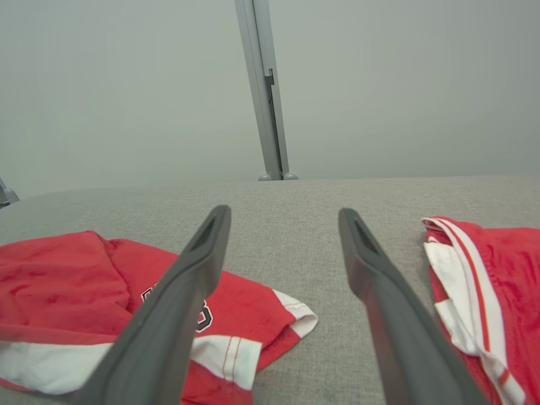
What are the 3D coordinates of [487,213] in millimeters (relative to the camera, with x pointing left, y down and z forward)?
(-237, 12, 282)

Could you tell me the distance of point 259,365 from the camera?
182mm

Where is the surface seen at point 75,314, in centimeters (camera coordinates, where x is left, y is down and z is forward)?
(13.7, 7.9, 19.9)

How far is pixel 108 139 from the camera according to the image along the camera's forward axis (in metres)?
0.806

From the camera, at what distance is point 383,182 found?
0.384m

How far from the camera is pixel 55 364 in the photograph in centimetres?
16.5

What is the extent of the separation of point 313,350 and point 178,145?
69.3 cm

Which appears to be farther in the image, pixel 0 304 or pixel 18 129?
pixel 18 129

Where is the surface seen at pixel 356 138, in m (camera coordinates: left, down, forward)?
(-0.207, -0.155, 0.646)

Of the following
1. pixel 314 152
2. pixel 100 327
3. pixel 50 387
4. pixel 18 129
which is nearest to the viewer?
pixel 50 387

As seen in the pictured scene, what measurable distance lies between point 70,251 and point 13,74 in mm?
832

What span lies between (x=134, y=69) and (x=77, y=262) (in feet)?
1.992

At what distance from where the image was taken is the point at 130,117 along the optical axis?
754 mm

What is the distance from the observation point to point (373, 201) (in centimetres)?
33.6

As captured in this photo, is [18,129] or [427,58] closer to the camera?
[427,58]

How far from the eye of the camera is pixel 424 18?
1.628ft

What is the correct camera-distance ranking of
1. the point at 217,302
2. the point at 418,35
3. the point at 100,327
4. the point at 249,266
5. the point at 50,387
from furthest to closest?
the point at 418,35
the point at 249,266
the point at 217,302
the point at 100,327
the point at 50,387

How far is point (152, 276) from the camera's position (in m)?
0.251

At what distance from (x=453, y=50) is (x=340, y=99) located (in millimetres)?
237

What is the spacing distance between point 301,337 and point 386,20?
592 mm

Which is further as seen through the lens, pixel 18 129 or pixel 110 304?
pixel 18 129

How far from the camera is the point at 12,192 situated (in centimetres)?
103.1

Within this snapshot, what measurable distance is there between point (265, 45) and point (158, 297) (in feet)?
2.109
